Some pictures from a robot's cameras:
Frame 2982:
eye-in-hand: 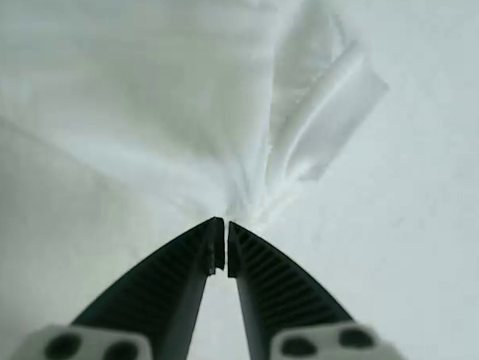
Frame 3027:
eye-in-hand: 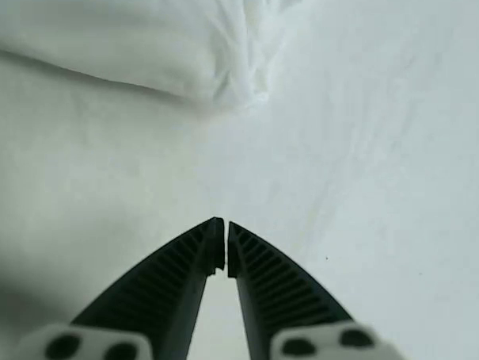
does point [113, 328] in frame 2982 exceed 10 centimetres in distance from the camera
No
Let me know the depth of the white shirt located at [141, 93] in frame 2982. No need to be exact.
17 centimetres
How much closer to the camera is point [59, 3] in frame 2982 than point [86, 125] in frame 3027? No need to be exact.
2 centimetres
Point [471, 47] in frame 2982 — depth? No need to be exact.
16 centimetres
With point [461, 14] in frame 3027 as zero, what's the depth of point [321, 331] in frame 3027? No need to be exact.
-9 centimetres
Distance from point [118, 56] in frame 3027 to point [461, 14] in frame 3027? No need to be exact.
16 centimetres
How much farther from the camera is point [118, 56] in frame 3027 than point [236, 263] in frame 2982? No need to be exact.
5 centimetres
